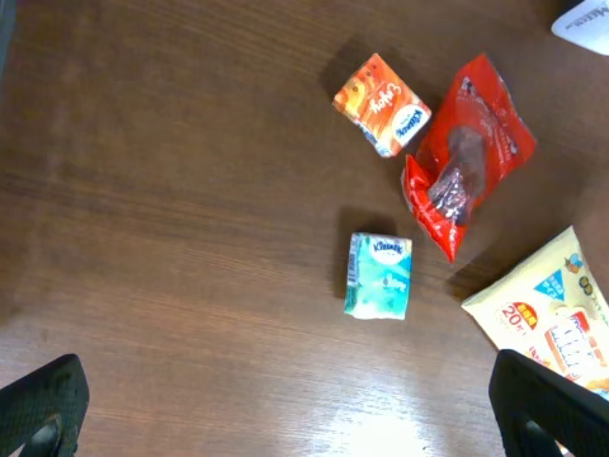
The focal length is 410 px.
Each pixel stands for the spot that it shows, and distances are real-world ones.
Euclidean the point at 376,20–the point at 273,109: 12.6 cm
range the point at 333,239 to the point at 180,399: 20.2 cm
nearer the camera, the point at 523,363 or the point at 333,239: the point at 523,363
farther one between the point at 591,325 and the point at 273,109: the point at 591,325
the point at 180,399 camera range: 37.1 cm
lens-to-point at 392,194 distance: 39.7 cm
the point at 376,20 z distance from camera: 37.6 cm
